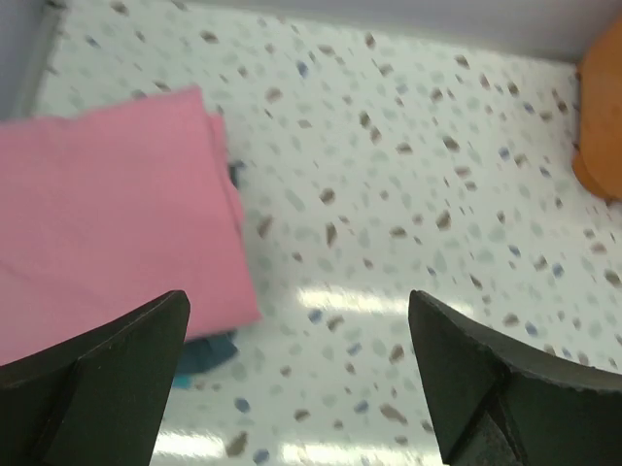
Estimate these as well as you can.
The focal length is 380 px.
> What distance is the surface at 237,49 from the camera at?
0.472 m
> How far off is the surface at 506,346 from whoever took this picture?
0.090 m
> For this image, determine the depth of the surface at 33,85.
0.433 m
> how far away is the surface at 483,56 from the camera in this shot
0.511 m
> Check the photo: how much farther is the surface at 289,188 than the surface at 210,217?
0.109 m
